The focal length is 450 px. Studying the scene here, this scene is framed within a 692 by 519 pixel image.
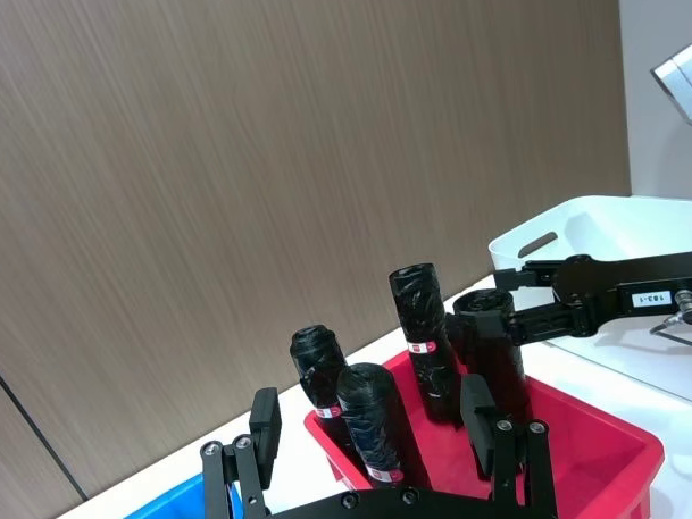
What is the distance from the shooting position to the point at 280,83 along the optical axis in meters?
0.525

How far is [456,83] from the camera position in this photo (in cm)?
63.0

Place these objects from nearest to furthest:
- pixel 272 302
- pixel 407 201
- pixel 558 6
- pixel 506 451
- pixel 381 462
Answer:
pixel 506 451, pixel 381 462, pixel 272 302, pixel 407 201, pixel 558 6

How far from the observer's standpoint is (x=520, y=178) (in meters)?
0.721

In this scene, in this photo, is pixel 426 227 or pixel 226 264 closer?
pixel 226 264

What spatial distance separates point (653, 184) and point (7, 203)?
0.980 meters

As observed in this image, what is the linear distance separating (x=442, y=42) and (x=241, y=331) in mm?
473

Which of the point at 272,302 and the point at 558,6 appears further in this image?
the point at 558,6

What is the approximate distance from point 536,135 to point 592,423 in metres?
0.516

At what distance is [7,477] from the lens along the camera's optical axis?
1.586ft

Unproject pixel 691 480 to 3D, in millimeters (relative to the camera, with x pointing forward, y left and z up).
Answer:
(344, -267, -171)

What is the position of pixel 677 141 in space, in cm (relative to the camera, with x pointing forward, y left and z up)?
(74.4, -56.6, 20.2)

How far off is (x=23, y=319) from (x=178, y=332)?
0.154m

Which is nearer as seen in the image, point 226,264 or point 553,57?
point 226,264

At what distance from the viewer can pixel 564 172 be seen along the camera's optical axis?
763 mm

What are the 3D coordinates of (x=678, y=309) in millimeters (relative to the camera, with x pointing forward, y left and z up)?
(275, -208, -31)

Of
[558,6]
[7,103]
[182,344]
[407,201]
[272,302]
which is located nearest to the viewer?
[7,103]

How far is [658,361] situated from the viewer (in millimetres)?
409

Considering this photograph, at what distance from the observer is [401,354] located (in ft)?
1.590

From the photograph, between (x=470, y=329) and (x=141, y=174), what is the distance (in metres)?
0.375

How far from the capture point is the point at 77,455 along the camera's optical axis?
51.0 centimetres

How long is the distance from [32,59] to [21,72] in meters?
0.016

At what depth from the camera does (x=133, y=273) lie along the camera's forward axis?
1.634ft
